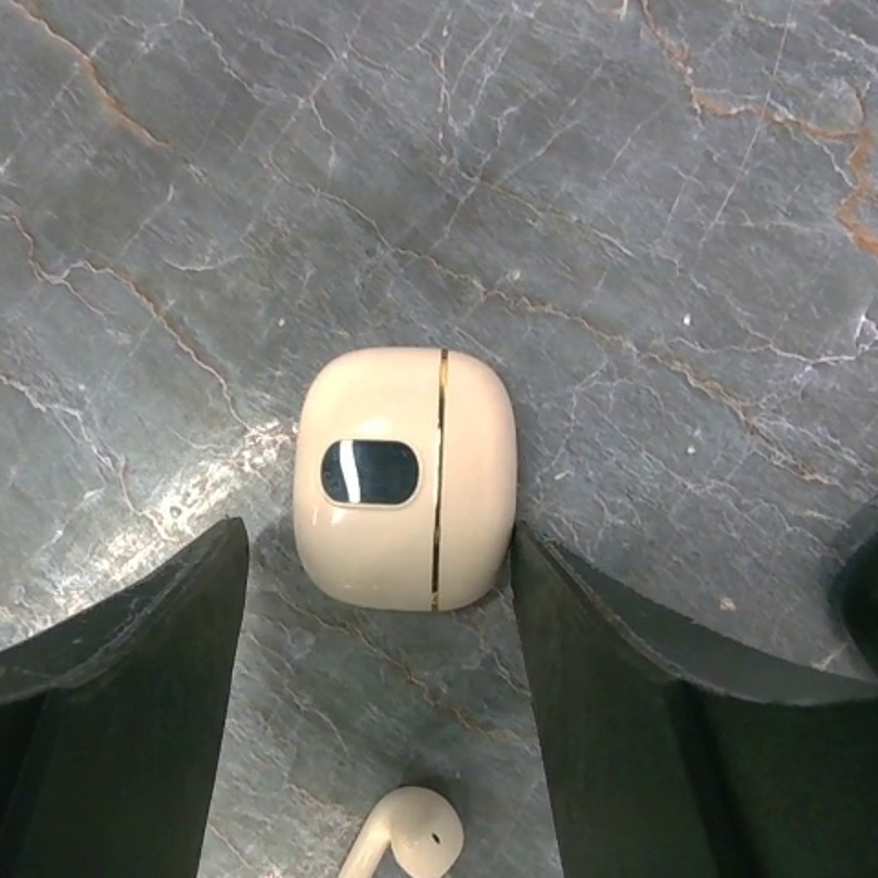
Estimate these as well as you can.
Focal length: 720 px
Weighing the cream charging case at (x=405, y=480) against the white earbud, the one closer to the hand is the cream charging case.
